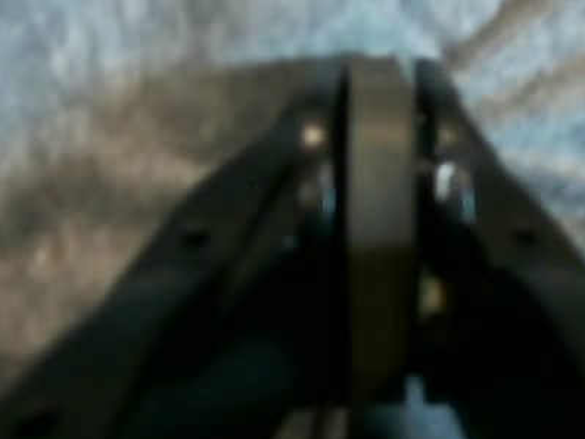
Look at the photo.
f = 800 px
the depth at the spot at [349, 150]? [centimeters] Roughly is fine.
10
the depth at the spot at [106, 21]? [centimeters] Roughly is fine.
11
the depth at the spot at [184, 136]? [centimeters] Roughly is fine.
12
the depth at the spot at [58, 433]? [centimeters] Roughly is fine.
7
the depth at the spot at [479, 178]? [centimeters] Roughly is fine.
9
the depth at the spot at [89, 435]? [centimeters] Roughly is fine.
6
